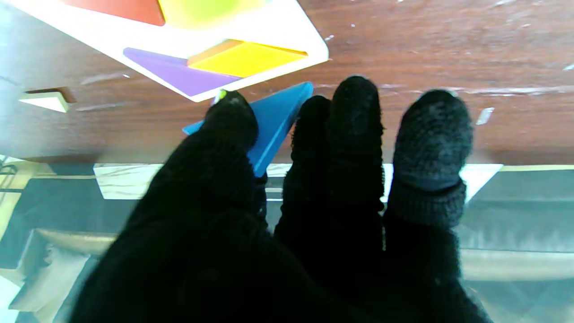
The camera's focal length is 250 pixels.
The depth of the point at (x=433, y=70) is 212 mm.
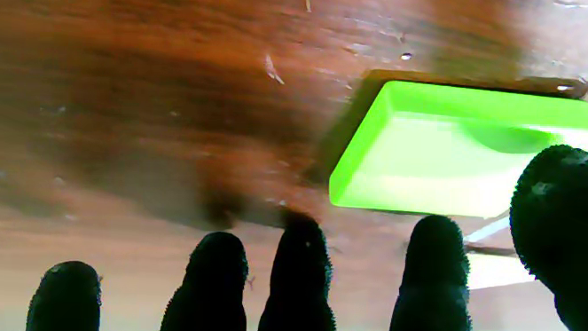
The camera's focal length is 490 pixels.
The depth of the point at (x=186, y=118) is 109 mm.
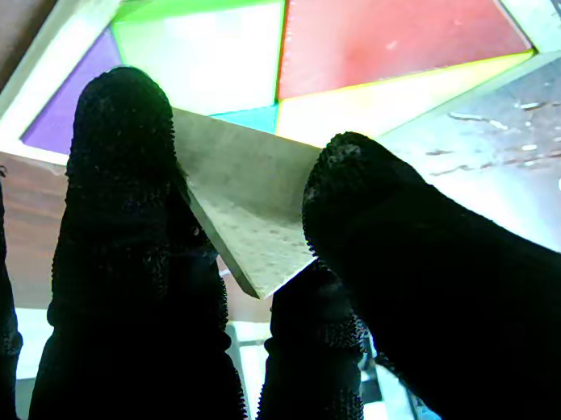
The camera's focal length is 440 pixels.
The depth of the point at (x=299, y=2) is 128 mm.
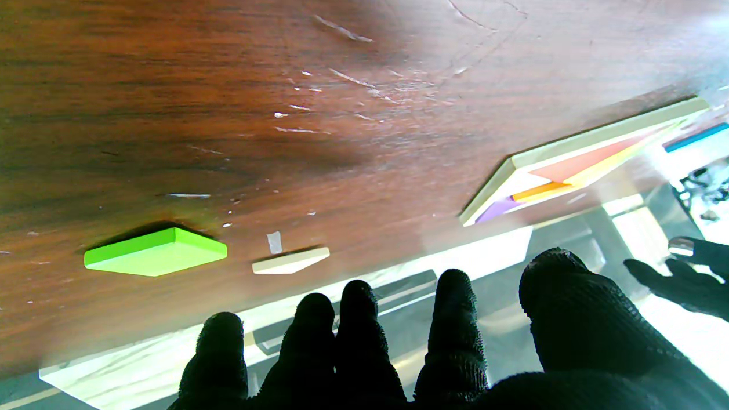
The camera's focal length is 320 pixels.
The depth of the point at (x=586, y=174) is 327 mm.
